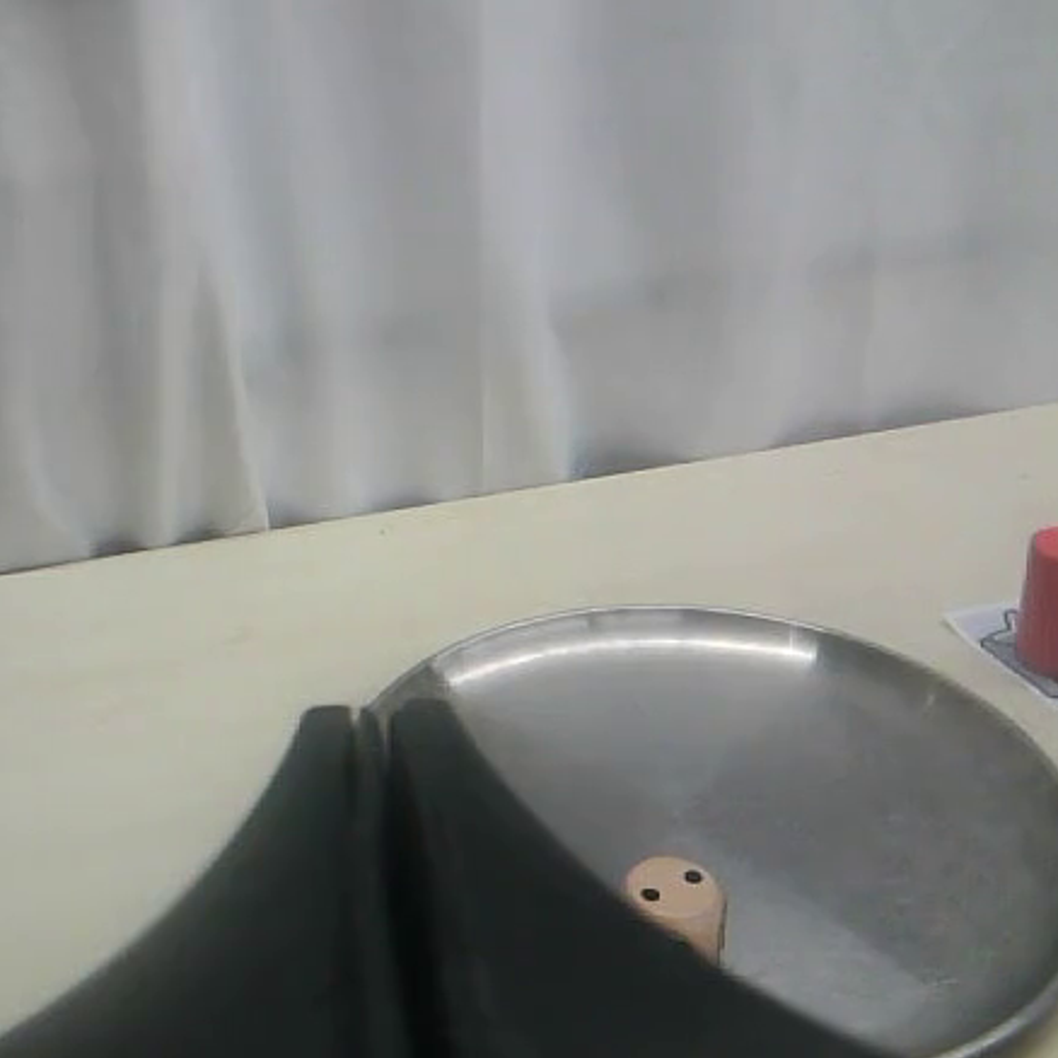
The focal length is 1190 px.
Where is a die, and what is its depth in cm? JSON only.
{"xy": [677, 902], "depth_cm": 35.9}
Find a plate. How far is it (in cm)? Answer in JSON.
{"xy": [861, 800], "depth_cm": 42.7}
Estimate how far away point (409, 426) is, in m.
0.70
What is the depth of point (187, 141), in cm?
59.0
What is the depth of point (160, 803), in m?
0.47
